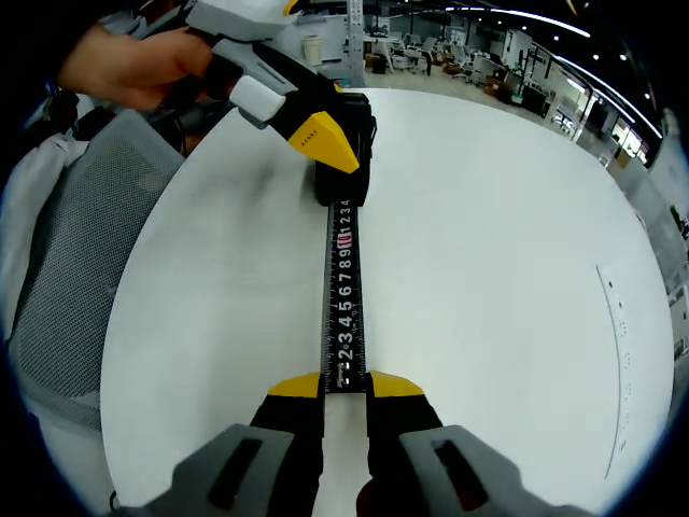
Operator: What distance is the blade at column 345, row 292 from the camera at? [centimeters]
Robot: About 13.2 centimeters from the camera.
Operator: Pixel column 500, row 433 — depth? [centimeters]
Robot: 9.6 centimeters from the camera.
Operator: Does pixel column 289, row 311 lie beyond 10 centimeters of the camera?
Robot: yes
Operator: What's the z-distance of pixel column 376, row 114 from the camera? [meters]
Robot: Maybe 0.295 meters.
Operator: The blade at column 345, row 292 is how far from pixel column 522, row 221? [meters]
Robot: Close to 0.199 meters.
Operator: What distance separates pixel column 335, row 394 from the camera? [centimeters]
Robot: Roughly 11.9 centimeters.
